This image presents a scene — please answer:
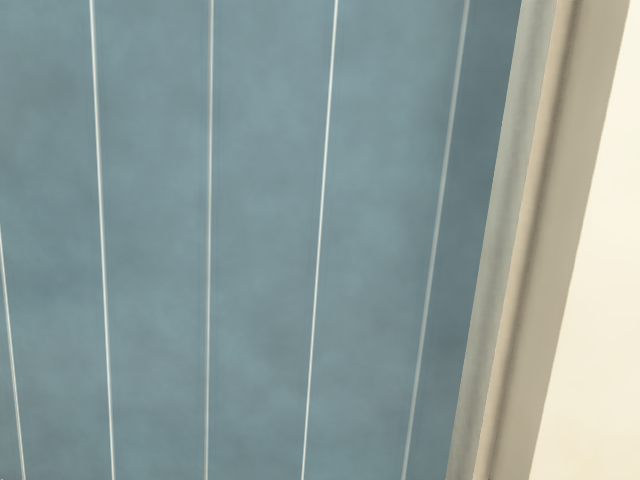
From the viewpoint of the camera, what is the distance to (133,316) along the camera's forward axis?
68.3cm

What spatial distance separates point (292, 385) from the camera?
0.688m

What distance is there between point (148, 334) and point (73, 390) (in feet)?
0.758

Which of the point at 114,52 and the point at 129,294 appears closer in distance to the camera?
the point at 114,52

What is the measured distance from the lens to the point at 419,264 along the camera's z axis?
0.629 meters

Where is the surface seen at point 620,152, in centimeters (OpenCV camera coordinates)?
(41.1, -12.0, 44.5)

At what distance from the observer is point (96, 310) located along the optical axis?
686 mm

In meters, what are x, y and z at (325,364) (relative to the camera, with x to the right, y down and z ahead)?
(0.011, 0.259, 0.676)

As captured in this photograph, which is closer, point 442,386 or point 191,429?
point 442,386

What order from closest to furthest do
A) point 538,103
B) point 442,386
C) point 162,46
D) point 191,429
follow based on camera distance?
point 538,103
point 162,46
point 442,386
point 191,429

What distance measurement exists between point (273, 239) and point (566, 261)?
487 millimetres

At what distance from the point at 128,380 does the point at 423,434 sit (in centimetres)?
64.7

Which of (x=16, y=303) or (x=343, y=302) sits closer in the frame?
(x=343, y=302)

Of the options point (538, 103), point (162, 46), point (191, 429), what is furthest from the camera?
point (191, 429)

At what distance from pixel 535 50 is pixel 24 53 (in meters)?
0.926

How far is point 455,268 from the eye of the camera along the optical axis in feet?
2.053

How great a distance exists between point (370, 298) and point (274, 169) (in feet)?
1.028

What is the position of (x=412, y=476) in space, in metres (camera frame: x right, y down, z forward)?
(0.202, 0.516, 0.708)

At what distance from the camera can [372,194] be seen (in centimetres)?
61.1

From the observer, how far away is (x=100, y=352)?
0.702 metres

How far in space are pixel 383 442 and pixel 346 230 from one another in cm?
46.7

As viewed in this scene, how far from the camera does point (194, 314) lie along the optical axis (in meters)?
0.674

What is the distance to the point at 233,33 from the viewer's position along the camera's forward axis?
1.897 feet
